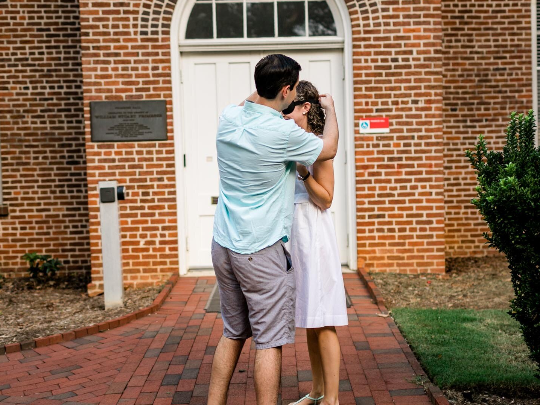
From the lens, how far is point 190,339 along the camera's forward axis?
532 centimetres

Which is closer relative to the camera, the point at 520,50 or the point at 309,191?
the point at 309,191

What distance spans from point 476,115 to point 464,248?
167 cm

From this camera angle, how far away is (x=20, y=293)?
24.8ft

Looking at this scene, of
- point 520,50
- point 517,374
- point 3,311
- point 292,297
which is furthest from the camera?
point 520,50

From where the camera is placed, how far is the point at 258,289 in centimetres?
333

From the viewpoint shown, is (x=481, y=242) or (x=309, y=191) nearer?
(x=309, y=191)

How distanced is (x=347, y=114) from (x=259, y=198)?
421 cm

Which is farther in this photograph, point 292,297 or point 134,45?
point 134,45

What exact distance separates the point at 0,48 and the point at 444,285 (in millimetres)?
5900

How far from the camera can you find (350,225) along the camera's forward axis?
741 centimetres

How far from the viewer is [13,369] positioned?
196 inches

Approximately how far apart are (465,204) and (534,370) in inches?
170

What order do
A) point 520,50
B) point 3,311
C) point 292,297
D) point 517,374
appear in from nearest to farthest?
point 292,297 < point 517,374 < point 3,311 < point 520,50

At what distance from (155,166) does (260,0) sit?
7.21 ft

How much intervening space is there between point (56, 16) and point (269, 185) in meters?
5.90

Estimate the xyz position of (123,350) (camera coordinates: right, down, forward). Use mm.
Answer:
(-1143, 1151, 5222)

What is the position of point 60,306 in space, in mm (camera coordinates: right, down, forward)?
(-2150, 1063, 6890)

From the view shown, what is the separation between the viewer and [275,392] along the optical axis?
3318 millimetres

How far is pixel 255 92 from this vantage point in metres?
3.37

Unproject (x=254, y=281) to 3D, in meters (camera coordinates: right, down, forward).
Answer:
(-0.08, 0.39, 3.32)

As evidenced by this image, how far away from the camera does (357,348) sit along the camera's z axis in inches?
196

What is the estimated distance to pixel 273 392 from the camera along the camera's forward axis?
3.31 metres
